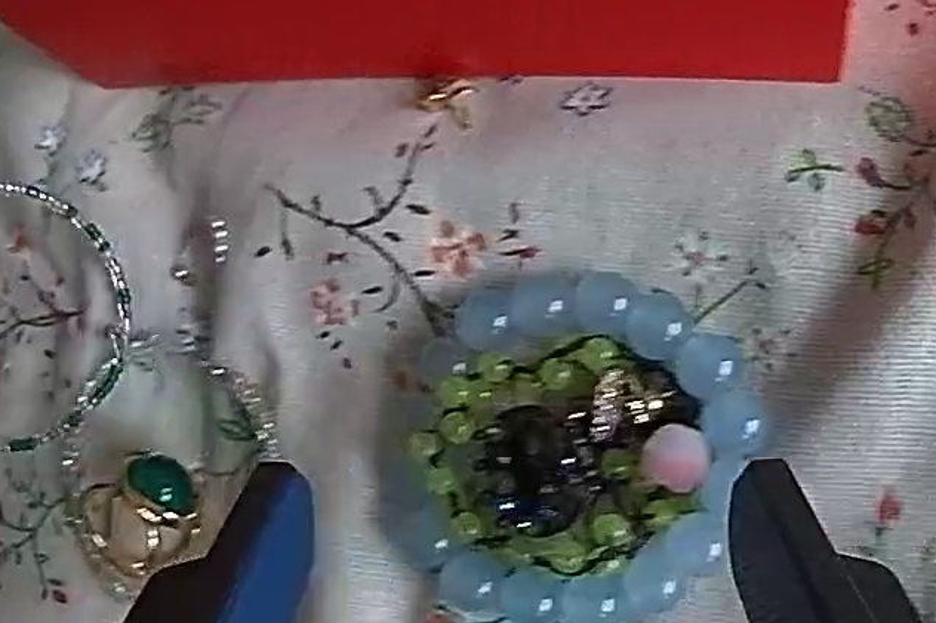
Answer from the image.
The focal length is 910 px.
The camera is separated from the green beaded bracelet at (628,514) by 16 cm.
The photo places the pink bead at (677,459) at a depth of 15 cm.
